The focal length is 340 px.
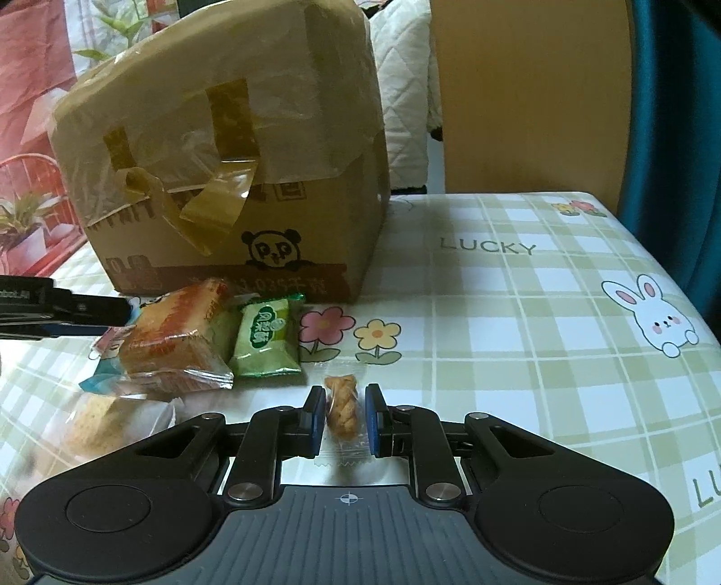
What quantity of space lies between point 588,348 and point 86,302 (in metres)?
0.343

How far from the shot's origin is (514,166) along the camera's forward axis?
48.2cm

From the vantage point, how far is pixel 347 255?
23.4cm

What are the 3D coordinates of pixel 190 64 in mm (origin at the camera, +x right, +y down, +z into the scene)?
(-100, -156, 150)

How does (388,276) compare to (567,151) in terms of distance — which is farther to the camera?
(567,151)

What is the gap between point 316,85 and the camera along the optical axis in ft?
0.516

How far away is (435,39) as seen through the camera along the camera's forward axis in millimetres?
404

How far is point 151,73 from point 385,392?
0.861 ft

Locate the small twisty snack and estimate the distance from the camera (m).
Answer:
(341, 407), 0.133 m

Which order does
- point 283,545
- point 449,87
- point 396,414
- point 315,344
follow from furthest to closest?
point 449,87
point 315,344
point 396,414
point 283,545

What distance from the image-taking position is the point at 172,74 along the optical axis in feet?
0.508

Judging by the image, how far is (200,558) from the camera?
0.125 ft

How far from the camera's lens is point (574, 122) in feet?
1.209

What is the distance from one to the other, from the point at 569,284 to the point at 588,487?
240mm

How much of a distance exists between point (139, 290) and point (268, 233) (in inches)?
7.58

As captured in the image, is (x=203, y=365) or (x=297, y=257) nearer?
(x=203, y=365)

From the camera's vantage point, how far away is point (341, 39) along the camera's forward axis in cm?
17.2

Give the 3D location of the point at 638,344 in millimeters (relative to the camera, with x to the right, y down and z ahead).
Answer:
(210, 22, 177)
